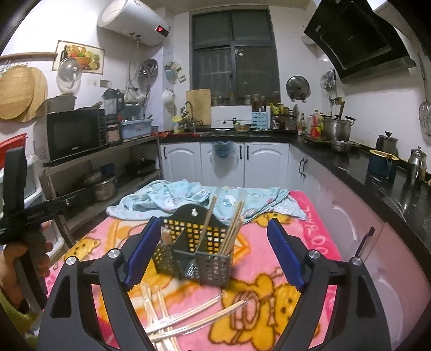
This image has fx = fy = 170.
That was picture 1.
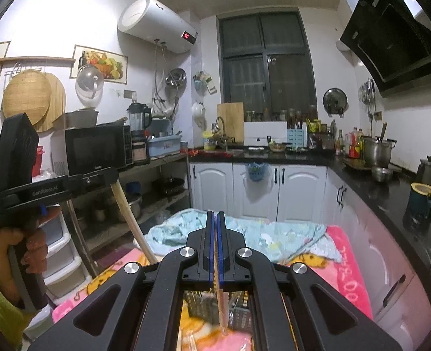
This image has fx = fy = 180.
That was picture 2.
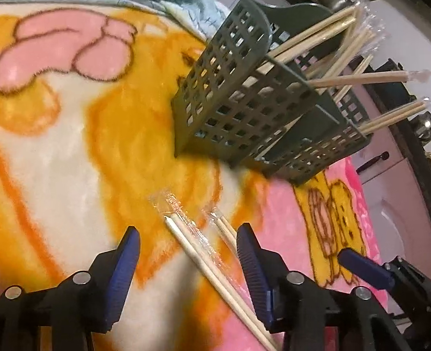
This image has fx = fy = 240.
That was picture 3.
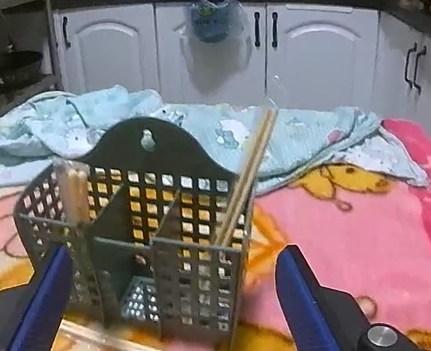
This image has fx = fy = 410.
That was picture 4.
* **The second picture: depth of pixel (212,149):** 81.1 inches
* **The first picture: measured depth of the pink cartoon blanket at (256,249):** 15.9 inches
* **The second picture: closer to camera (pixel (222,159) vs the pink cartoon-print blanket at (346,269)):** The pink cartoon-print blanket at (346,269)
